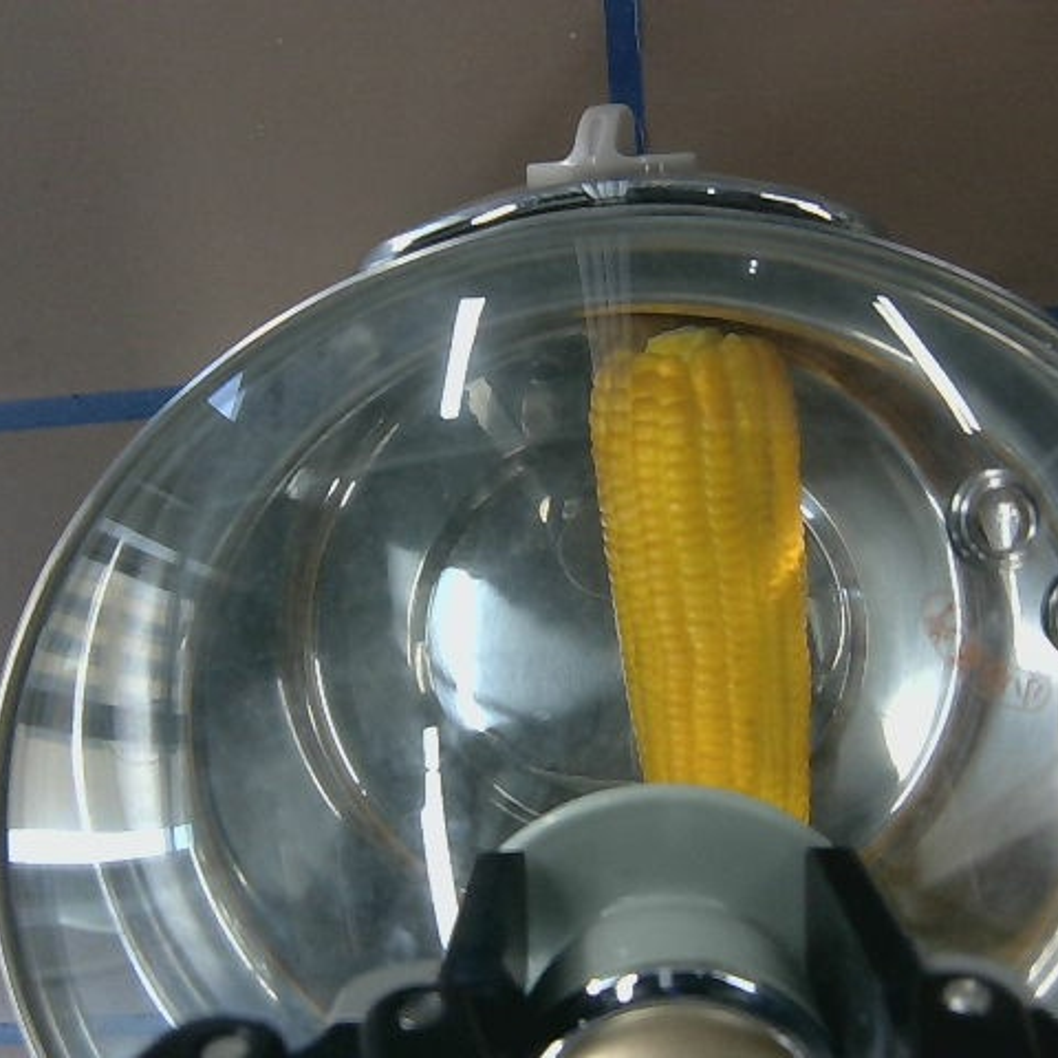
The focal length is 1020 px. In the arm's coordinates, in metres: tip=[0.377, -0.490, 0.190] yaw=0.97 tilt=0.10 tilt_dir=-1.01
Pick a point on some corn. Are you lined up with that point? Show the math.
Corn: pixel (693, 413)
Spot straight below the gripper: (652, 693)
Gap right in the picture ~ 0.010 m
Gap up in the picture ~ 0.071 m
Picture right, in the arm's axes = (cos(yaw), sin(yaw)) = (cos(0.97), sin(0.97)) = (0.565, 0.825)
Picture up, in the arm's axes = (-sin(yaw), cos(yaw)) = (-0.825, 0.565)
Move = gap right * picture right + gap up * picture up = 0.010 * (0.565, 0.825) + 0.071 * (-0.825, 0.565) = (-0.053, 0.048) m
Target = tip + move = (0.377, -0.490) + (-0.053, 0.048) = (0.324, -0.442) m
Length of the move = sqrt((-0.053)**2 + 0.048**2) = 0.072 m
Lined up (within 0.02 m)? 0.072 >= 0.02, so no
